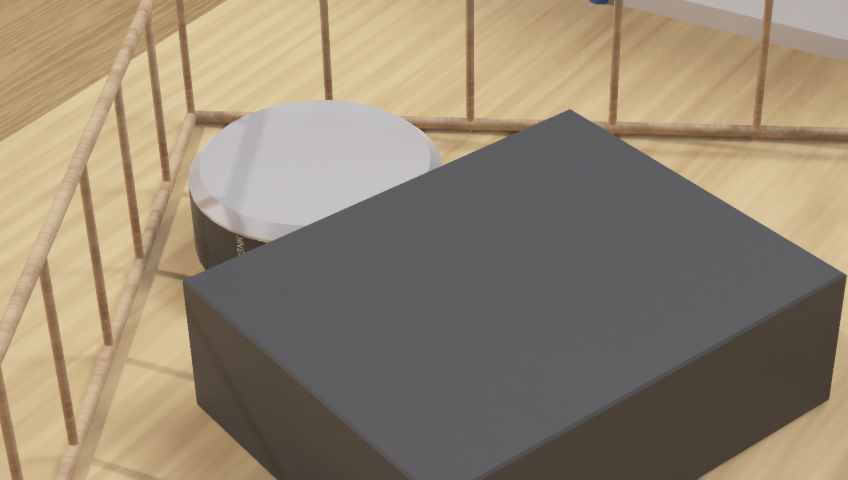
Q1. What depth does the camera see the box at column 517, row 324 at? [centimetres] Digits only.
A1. 51.0

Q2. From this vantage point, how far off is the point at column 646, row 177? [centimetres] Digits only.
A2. 57.0

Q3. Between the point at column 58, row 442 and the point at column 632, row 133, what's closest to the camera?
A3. point at column 58, row 442

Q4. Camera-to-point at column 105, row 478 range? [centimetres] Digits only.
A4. 53.3

